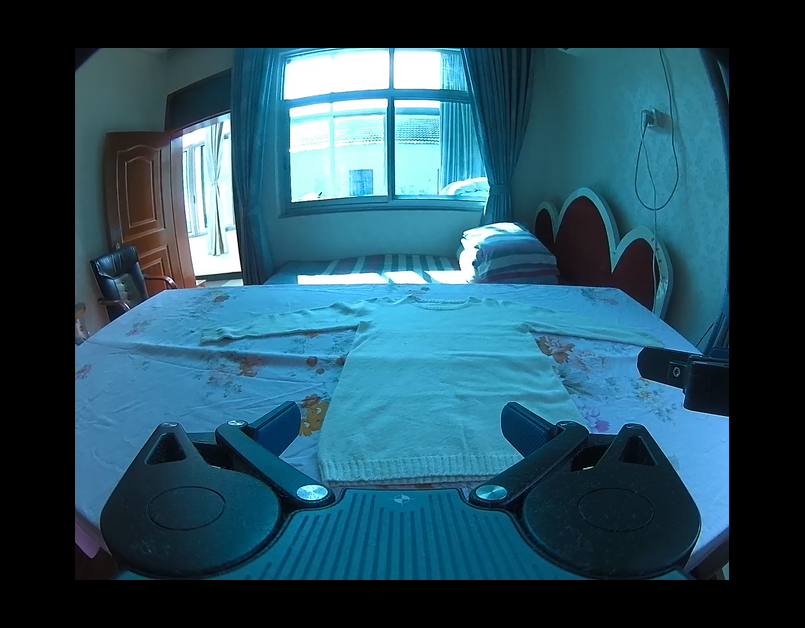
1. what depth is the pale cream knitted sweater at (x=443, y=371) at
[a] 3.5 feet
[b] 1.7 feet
[b]
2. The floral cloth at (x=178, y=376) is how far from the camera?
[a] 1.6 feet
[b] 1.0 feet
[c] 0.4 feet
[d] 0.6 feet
[a]
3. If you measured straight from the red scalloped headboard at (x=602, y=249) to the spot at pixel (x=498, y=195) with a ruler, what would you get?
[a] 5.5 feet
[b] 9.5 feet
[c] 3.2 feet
[c]
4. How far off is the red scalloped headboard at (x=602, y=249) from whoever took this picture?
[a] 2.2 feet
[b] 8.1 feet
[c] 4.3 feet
[c]
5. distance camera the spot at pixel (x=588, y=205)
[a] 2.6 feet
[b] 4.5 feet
[b]
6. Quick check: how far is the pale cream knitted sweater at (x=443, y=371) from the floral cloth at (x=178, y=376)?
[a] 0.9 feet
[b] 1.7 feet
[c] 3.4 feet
[b]
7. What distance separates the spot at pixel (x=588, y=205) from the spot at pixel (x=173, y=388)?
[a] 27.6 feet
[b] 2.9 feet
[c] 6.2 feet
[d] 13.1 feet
[c]
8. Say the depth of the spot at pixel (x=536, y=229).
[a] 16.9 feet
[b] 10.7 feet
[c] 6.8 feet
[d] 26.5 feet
[c]
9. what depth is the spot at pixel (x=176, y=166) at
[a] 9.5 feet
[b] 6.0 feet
[b]
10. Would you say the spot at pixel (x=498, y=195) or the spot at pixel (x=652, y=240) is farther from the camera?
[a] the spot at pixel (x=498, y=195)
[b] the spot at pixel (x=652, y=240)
[a]
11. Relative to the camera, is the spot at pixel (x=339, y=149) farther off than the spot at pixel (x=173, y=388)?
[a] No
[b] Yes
[b]
